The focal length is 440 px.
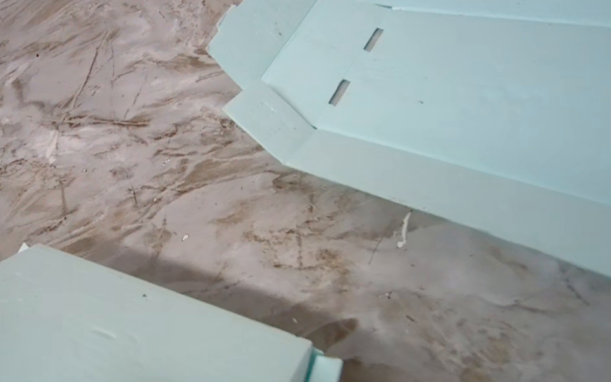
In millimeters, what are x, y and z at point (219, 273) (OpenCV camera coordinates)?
(-45, 40, 221)

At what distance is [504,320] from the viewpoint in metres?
0.197

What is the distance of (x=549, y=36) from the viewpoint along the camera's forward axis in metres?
0.277

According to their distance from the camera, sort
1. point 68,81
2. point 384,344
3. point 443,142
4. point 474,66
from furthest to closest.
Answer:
point 68,81, point 474,66, point 443,142, point 384,344

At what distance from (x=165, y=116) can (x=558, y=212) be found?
0.220 meters

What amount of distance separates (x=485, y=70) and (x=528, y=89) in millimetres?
23

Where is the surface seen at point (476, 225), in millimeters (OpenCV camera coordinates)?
(67, 15, 212)

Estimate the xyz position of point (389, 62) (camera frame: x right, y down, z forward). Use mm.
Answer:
(44, -70, 287)

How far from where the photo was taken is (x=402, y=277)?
21.1cm

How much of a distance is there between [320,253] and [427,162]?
0.068 meters

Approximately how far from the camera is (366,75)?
0.930ft

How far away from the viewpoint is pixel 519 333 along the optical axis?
194 mm

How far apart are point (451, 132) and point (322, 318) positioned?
0.112 meters

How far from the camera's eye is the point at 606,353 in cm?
18.8

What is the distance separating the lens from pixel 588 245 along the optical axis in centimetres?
20.9

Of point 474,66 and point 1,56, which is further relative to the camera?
point 1,56

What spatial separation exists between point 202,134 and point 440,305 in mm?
163

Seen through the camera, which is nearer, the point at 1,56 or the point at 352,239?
the point at 352,239

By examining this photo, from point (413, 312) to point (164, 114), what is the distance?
0.649 feet

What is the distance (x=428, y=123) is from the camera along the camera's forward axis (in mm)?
256

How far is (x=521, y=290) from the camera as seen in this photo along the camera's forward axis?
0.668 feet

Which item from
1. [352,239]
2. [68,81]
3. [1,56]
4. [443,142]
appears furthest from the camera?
[1,56]

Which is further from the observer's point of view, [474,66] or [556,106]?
[474,66]
